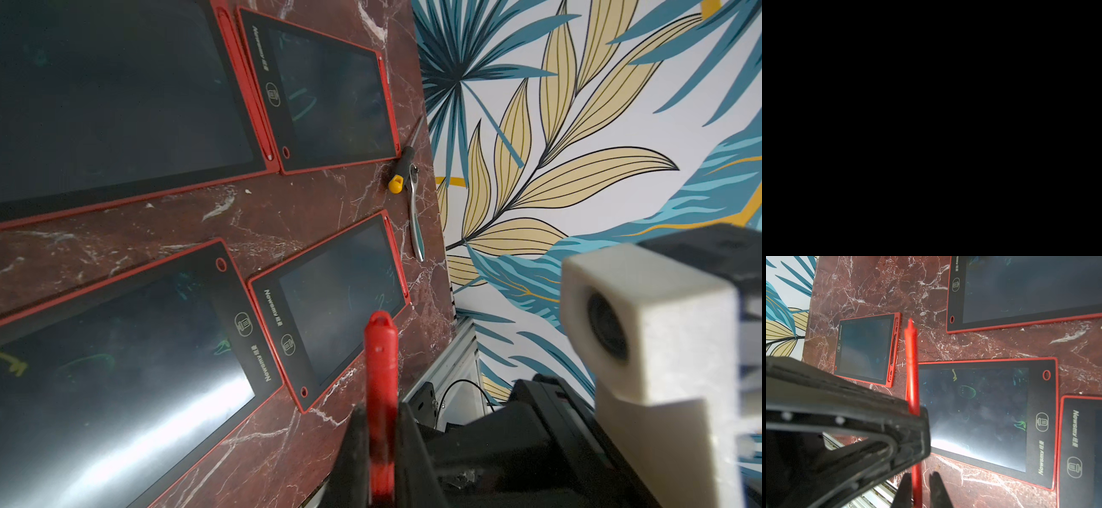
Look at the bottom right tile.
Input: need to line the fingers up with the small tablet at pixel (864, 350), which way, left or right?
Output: left
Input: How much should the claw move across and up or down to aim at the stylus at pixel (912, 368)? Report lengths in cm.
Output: left by 0.3; up by 6.2
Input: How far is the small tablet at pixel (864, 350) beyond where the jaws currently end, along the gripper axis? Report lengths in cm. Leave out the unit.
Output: 33.1
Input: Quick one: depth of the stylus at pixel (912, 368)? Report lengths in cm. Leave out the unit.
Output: 6.7
